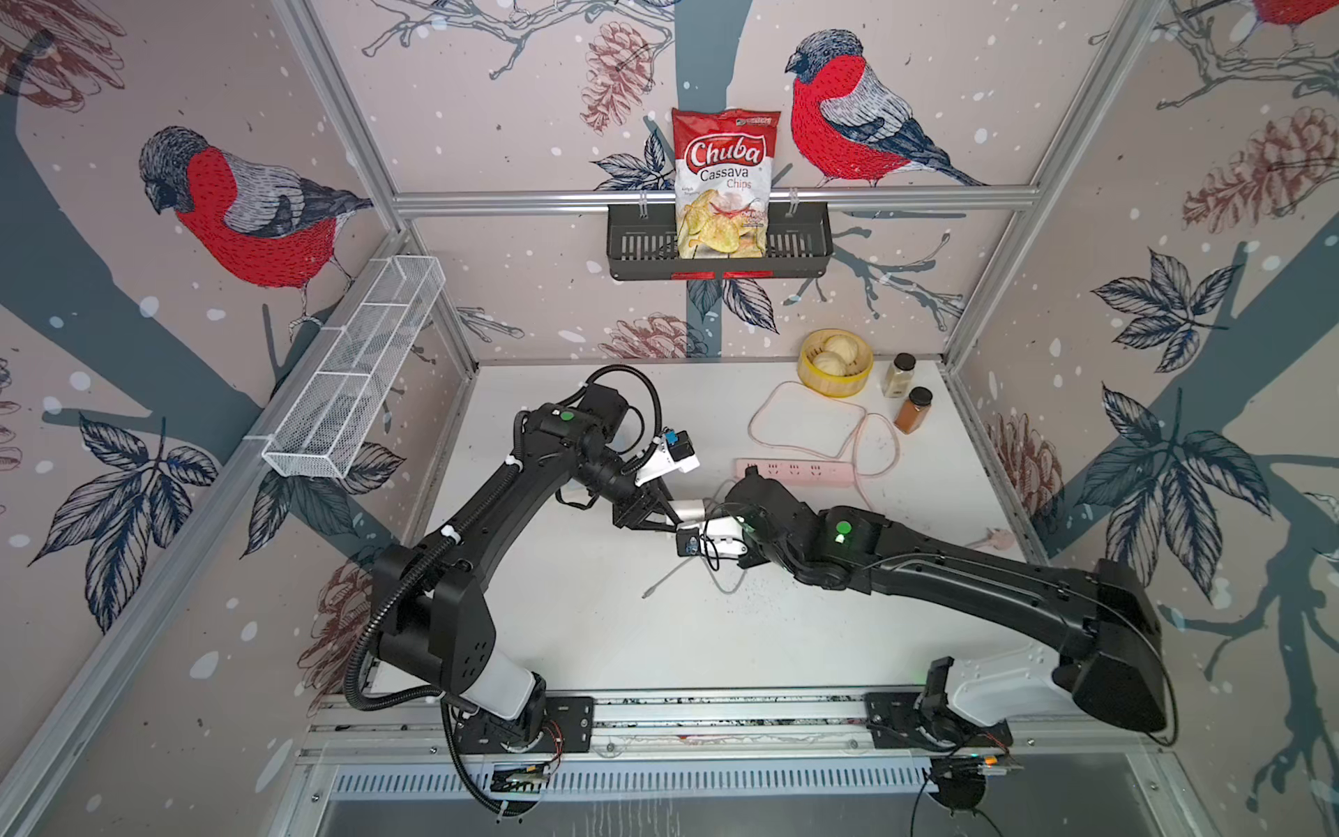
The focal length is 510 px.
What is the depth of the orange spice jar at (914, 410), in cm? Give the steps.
True size ≈ 11.3 cm
Edges: (901, 432), (927, 387)
Apparent size = sqrt((927 - 901)^2 + (432 - 387)^2) = 52 px
Distance = focal length * true size / apparent size = 510 * 11.3 / 52 = 110.8 cm
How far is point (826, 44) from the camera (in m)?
0.79
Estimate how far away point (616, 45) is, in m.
0.79
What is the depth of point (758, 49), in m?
0.80
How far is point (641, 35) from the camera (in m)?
0.78
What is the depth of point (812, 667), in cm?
81.6
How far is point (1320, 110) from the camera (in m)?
0.54
